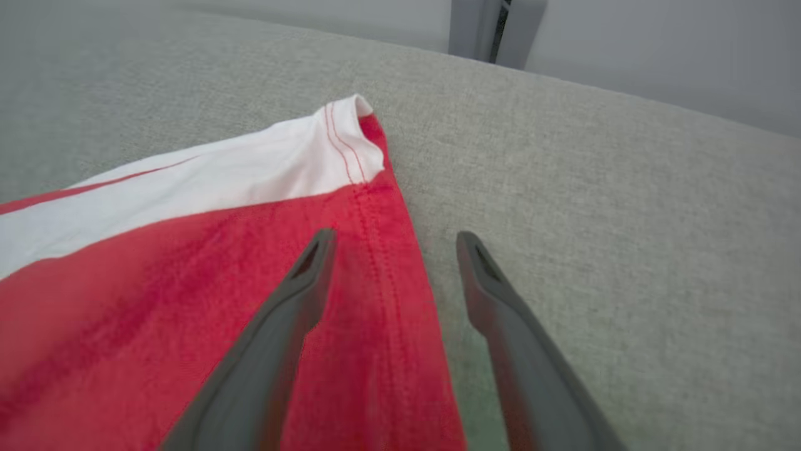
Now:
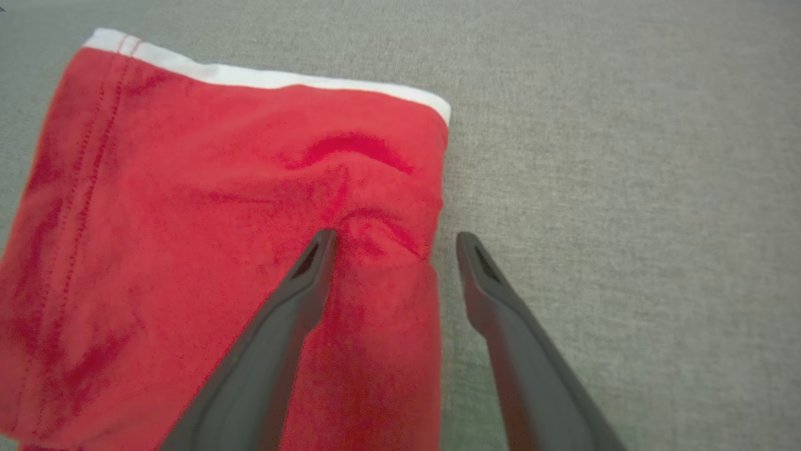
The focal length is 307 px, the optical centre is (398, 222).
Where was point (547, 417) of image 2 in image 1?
on the gripper
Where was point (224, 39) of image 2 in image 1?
[184, 117]
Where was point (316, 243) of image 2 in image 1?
on the gripper
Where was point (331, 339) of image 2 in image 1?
moved
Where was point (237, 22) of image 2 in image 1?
[206, 92]
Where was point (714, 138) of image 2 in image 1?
out of view
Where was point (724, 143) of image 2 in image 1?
out of view
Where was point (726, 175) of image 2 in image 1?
out of view
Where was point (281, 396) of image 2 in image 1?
on the gripper
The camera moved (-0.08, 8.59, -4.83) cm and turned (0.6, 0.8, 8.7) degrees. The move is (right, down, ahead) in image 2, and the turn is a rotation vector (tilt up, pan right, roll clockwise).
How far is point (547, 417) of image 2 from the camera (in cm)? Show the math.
Match in image 1: it moves with the camera, so can't triangulate
Depth ≈ 5.5 cm
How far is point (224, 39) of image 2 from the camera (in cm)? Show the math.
Match in image 1: (184, 117)
Lens distortion: small
Corrected for the turn = (184, 117) rotated by (-0.6, -0.8, -8.7) degrees = (165, 154)
Shift in y = 154 - 39 = 115 px
Pixels from centre = 154 - 222 = -68 px
Depth = (focal length × move down - pixels from centre × move ahead) / shift = (307 × 8.59 - (-68) × (-4.83)) / 115 = (2637.13 - 328.44) / 115 = 2308.69 / 115 = 20.1 cm
